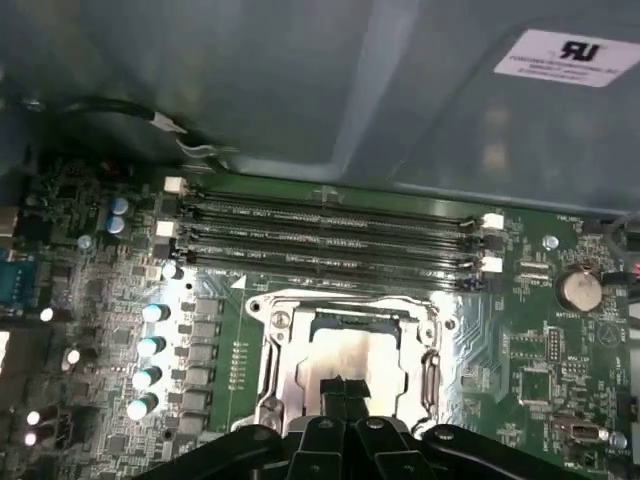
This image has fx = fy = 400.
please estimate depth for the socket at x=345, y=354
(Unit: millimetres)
The socket at x=345, y=354 lies at roughly 181 mm from the camera.
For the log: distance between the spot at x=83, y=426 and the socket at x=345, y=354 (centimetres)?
From the spot at x=83, y=426 to the socket at x=345, y=354 it is 12.1 cm.
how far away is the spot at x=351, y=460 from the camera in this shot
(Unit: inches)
The spot at x=351, y=460 is at a depth of 4.3 in.
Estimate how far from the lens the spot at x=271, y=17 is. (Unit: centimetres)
Seen from the camera, the spot at x=271, y=17 lies at a depth of 9.6 cm.
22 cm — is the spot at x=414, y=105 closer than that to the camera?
yes
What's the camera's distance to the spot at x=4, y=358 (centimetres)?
The spot at x=4, y=358 appears at a camera distance of 15.0 cm.
